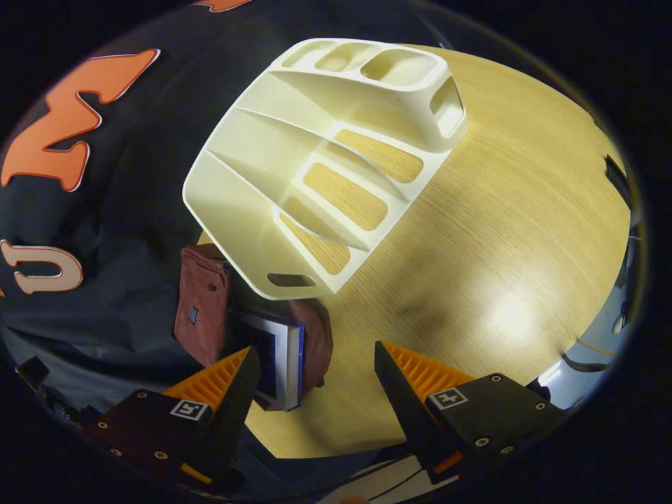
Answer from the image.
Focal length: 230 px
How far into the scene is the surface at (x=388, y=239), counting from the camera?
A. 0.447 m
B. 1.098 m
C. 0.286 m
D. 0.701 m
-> C. 0.286 m
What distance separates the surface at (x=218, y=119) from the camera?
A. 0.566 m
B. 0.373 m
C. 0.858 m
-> B. 0.373 m
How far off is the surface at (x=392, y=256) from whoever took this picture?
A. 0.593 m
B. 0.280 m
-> B. 0.280 m
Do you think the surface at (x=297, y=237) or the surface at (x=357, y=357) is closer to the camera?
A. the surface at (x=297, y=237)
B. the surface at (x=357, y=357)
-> B. the surface at (x=357, y=357)
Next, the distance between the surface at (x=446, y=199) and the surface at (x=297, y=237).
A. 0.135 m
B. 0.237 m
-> B. 0.237 m
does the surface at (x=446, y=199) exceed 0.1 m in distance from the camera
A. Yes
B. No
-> A. Yes
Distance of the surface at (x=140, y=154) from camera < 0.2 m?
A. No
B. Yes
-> A. No
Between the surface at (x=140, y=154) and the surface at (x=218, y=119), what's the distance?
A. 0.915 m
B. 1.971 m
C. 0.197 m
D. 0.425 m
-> C. 0.197 m
